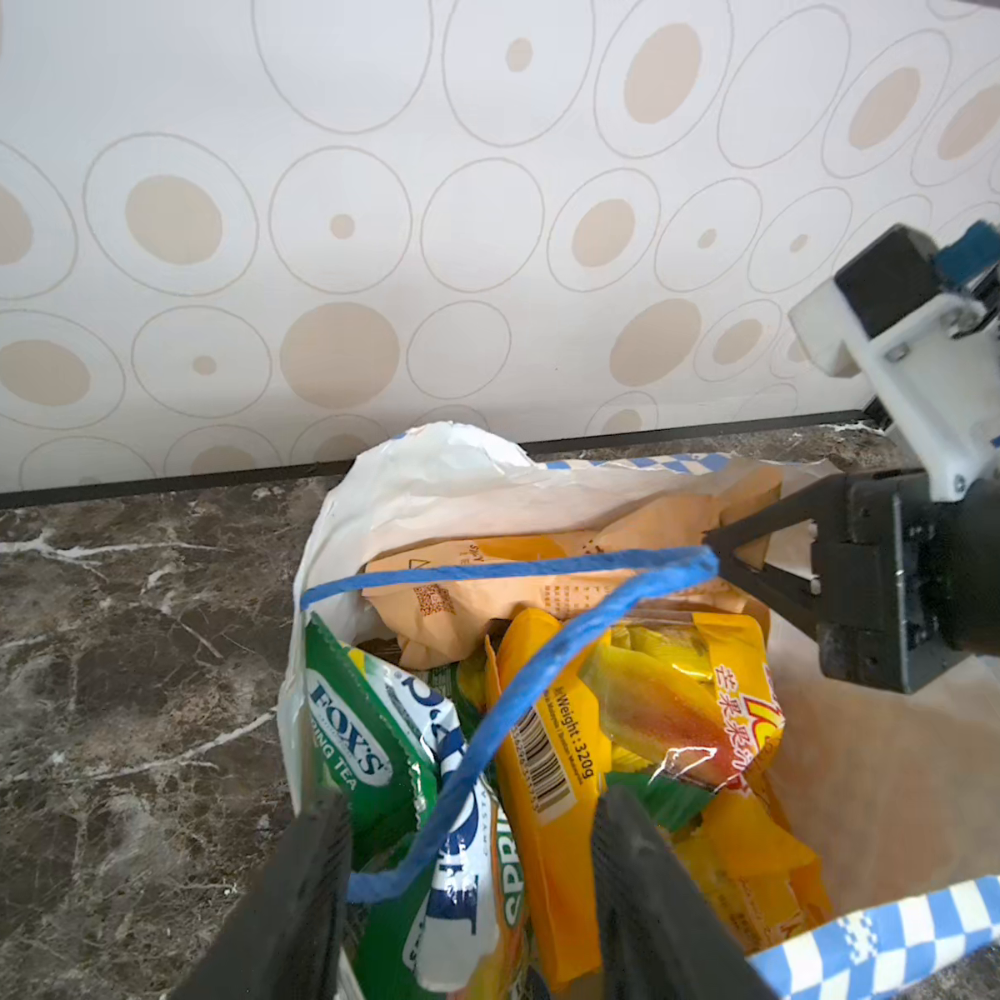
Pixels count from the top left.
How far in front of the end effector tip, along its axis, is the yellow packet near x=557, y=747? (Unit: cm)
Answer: roughly 9.6 cm
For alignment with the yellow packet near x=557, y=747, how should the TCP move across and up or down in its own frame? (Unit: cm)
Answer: right by 3.7 cm / down by 9.5 cm
